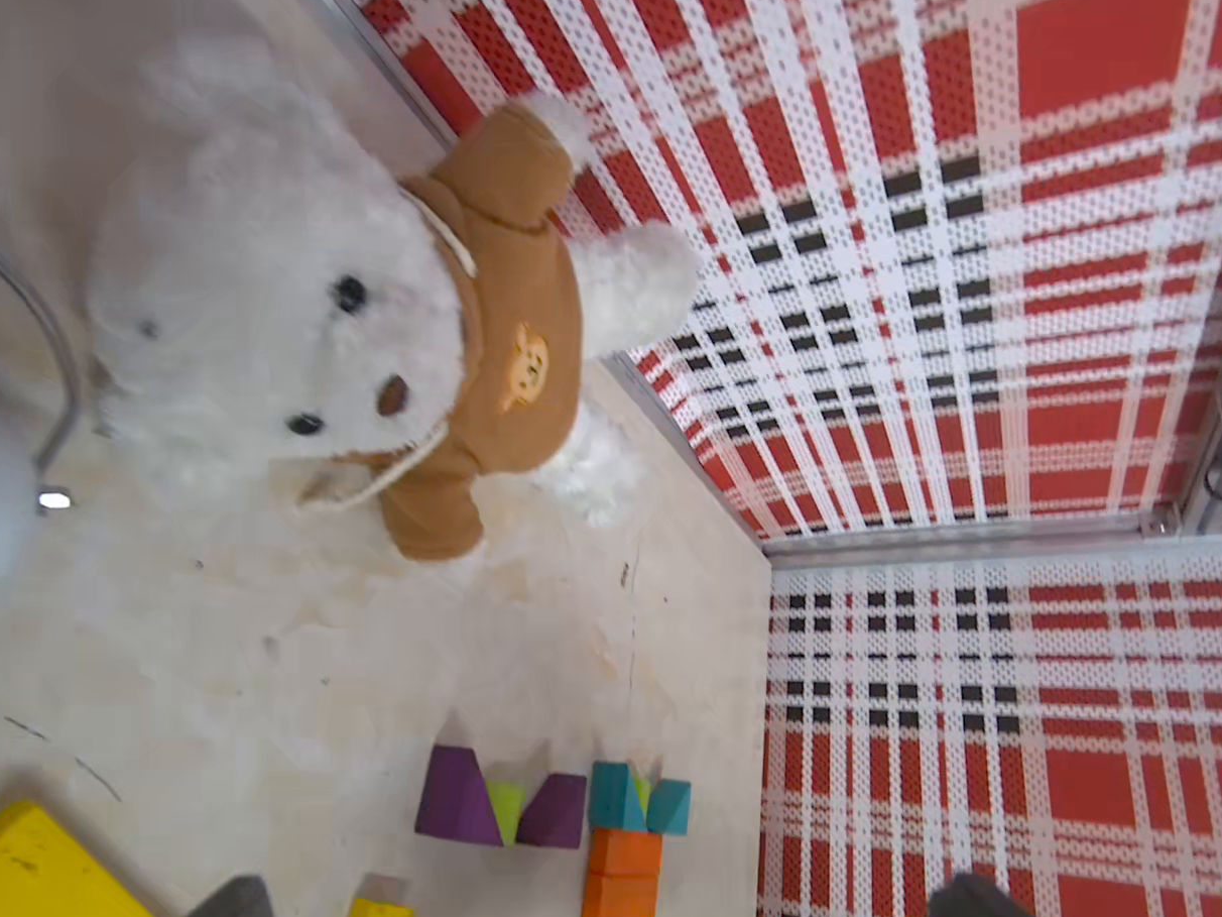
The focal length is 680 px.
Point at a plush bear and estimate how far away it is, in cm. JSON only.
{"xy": [325, 315], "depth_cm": 22.2}
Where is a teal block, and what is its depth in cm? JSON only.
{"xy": [667, 819], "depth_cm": 54.1}
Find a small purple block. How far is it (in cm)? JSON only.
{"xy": [554, 815], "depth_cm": 42.5}
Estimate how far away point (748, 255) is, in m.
0.521
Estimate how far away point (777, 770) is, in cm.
85.6
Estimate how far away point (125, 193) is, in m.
0.201
